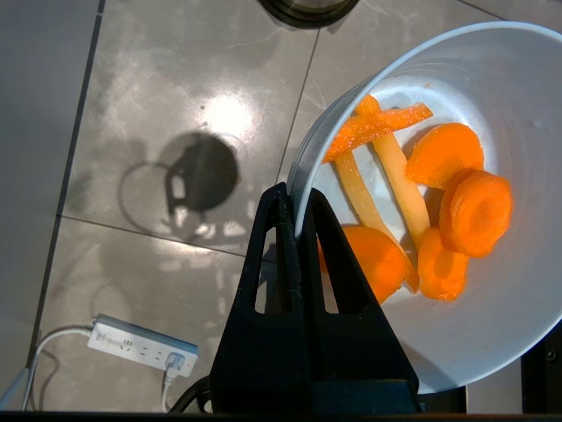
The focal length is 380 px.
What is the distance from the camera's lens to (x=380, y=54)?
2.449 ft

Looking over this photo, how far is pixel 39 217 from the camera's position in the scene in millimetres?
502

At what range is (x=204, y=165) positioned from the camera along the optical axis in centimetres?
70.7

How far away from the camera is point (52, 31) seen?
0.408m

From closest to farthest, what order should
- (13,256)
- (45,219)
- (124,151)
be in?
(13,256), (45,219), (124,151)

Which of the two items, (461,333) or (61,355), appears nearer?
(461,333)

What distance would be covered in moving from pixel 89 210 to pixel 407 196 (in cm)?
66.3

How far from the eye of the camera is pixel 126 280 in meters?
0.715

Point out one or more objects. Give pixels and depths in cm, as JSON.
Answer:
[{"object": "dish", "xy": [545, 175], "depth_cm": 13.8}, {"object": "scraps", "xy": [446, 193], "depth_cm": 14.2}]

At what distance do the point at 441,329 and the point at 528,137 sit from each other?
0.076m

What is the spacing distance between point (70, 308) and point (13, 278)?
0.270 m

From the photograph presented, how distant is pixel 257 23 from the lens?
67.9 cm

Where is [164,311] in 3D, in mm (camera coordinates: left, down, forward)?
(233, 200, 745)

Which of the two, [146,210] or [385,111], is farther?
[146,210]

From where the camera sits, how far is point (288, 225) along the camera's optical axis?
0.337ft

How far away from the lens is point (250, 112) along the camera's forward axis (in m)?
0.708

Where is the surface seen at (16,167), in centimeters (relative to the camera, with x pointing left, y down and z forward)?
(28.7, -4.7, 39.6)

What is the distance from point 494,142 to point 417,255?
0.050 meters
